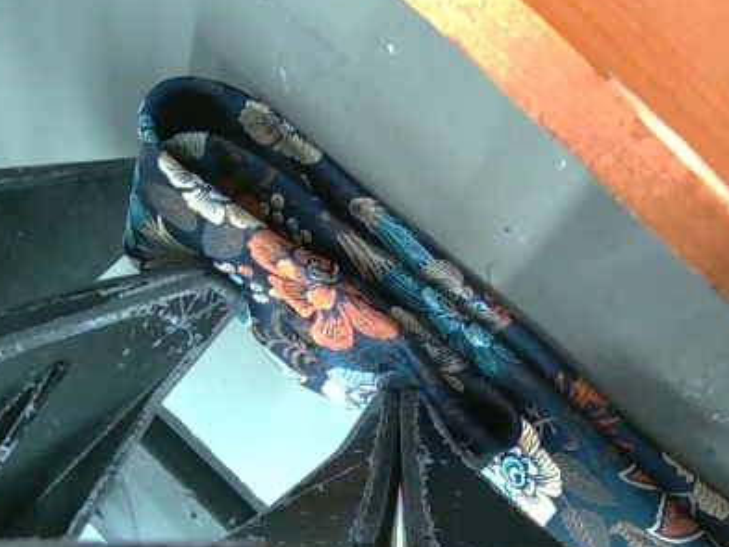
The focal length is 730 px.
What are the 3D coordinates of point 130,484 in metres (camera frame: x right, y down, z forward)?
(-0.099, 0.090, 0.313)

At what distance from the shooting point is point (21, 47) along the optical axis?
19.6 centimetres

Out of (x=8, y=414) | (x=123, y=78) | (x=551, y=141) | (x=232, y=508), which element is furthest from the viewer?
(x=232, y=508)

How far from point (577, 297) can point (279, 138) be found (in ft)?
0.216

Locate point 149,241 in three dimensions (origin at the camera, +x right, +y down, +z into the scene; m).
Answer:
(-0.042, -0.006, 0.146)

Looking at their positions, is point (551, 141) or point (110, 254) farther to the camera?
point (110, 254)

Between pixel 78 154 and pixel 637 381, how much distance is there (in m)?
0.157

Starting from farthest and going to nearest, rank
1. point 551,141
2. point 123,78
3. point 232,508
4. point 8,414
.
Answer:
point 232,508, point 123,78, point 8,414, point 551,141

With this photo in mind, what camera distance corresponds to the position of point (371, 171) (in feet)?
0.457

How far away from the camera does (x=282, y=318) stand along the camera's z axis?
0.140 meters

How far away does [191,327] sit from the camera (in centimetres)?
14.6

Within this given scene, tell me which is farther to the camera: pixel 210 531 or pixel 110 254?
pixel 210 531

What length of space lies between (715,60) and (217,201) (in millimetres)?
93

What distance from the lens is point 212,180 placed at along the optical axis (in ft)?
0.483

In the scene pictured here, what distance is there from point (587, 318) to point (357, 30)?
0.208ft

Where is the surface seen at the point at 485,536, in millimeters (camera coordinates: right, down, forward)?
(13, 28, 76)

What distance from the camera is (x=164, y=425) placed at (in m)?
0.291

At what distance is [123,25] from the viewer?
6.49 inches

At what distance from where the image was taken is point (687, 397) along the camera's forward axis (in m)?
0.119

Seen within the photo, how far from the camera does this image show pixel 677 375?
11.8cm

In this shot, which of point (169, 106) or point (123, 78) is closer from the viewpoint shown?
point (169, 106)

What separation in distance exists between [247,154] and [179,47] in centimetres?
3.1

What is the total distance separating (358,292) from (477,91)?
0.042m
